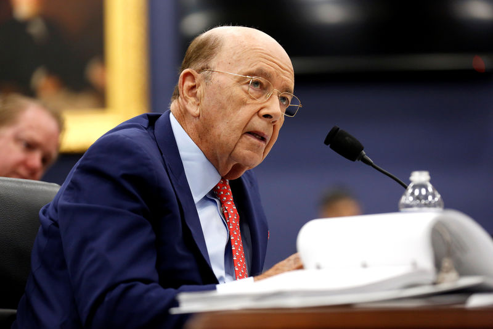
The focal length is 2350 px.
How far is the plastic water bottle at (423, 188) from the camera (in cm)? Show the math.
Opposite edges: (398, 203), (444, 203)
Real size across the line of sight ~ 6.5 cm
Apparent size = 444 - 398 = 46 px
Depth = focal length * real size / apparent size = 2350 * 6.5 / 46 = 332.1 cm
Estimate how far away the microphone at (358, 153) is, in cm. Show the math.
Opposite edges: (327, 133), (407, 186)
Real size across the line of sight ~ 14.0 cm
Apparent size = sqrt((407 - 327)**2 + (186 - 133)**2) = 96 px
Depth = focal length * real size / apparent size = 2350 * 14.0 / 96 = 342.7 cm
